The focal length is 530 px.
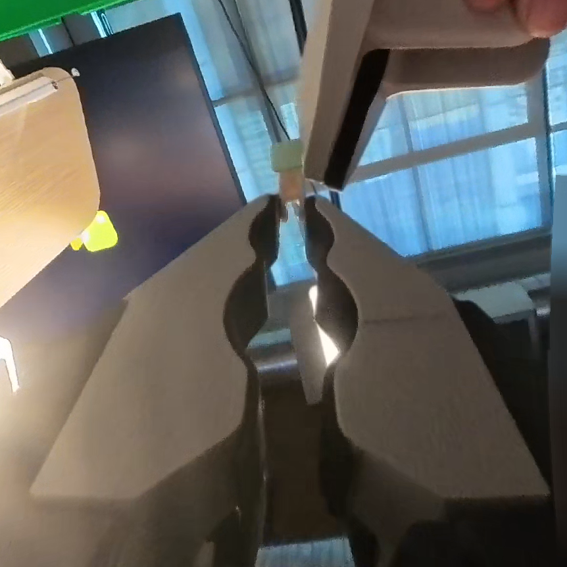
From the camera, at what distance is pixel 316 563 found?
2.007 meters

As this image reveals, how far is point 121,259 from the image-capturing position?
6.160 feet

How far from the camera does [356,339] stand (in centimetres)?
8.9

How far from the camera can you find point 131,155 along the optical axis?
166.8 cm

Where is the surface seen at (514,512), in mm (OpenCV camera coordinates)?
(27, 27, 64)

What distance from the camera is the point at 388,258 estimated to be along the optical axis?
0.351 feet

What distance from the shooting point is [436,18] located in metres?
0.128

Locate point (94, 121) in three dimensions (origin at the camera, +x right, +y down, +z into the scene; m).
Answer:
(-0.578, -0.506, 1.608)

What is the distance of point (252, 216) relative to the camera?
12.0 centimetres

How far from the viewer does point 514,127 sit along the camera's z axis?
3.015 metres

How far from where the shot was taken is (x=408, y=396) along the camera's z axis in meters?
0.078
